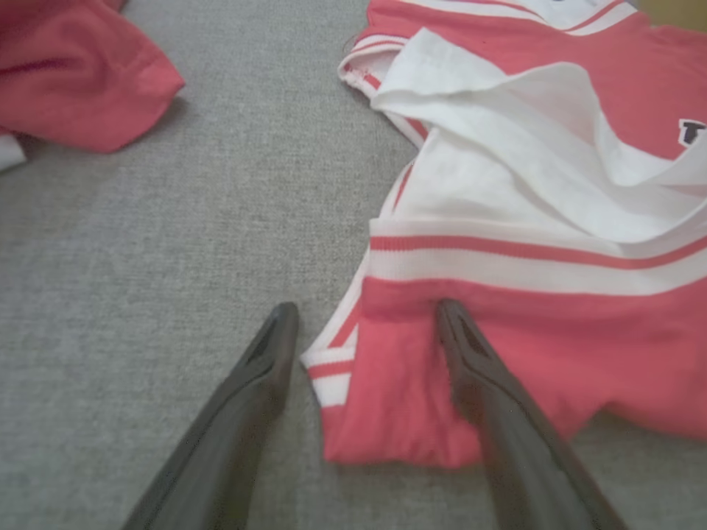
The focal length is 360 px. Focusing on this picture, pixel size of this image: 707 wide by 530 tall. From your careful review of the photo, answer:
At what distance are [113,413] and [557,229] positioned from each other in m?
0.13

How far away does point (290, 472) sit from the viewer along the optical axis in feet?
0.27

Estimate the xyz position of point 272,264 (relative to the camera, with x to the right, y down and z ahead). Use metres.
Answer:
(-0.024, 0.000, 0.107)

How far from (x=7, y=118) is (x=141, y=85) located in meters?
0.04

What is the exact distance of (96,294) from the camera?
97 millimetres

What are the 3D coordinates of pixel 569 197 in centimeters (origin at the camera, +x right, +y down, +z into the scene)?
(6.6, -2.0, 10.7)

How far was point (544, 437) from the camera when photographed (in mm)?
62

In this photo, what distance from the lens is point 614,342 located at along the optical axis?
3.74 inches

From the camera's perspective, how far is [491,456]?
7.0cm

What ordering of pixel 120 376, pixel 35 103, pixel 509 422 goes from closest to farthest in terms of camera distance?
1. pixel 509 422
2. pixel 120 376
3. pixel 35 103

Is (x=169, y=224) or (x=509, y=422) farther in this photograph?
(x=169, y=224)

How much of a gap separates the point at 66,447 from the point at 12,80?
105 mm

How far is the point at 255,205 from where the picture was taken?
118 millimetres

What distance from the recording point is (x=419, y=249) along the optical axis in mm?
98

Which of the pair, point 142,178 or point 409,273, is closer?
point 409,273

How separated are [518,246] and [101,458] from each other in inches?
4.54

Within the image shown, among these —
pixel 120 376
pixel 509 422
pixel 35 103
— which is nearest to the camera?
pixel 509 422

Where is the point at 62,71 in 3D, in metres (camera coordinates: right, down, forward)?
(-0.089, -0.059, 0.111)

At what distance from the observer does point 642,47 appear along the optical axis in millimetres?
195

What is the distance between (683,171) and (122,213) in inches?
7.00

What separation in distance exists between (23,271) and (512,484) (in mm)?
130

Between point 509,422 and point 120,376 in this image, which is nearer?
point 509,422

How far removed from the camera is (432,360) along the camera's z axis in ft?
0.31
